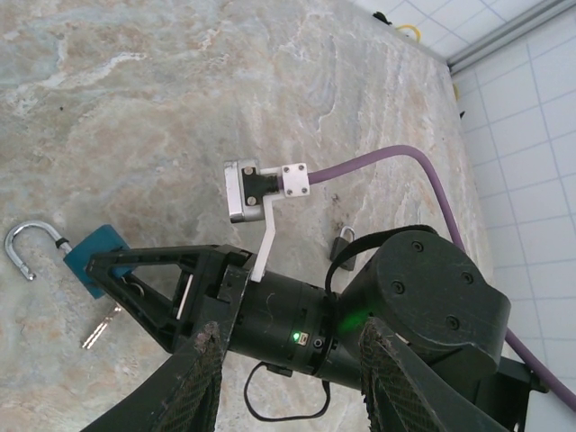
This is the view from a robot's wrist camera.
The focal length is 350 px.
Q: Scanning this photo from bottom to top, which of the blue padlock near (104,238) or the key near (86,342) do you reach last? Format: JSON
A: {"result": "the blue padlock"}
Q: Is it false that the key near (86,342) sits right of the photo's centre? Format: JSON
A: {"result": "yes"}
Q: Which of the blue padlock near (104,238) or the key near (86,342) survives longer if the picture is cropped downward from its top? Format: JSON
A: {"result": "the key"}
